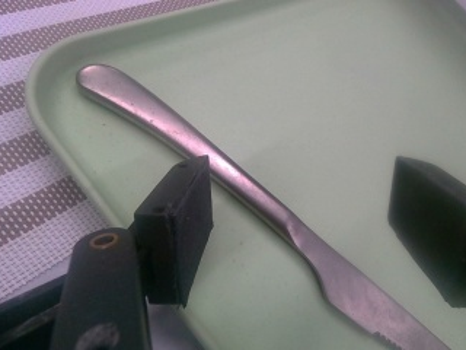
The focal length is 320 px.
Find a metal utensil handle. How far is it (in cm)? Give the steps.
Pixel: (107, 85)
Opposite edges: (85, 69), (293, 220)
Span in the image = sqrt((293 - 85)**2 + (220 - 69)**2) = 257 px
Actual span ~ 11.0 cm
Depth = focal length * actual span / span in the image = 320 * 11.0 / 257 = 13.7 cm
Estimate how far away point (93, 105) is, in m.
0.131
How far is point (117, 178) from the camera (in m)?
0.121
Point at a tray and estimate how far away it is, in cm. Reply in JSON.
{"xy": [326, 86], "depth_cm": 19.4}
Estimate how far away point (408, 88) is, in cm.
23.1
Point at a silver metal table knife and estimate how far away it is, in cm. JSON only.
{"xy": [351, 292], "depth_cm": 13.7}
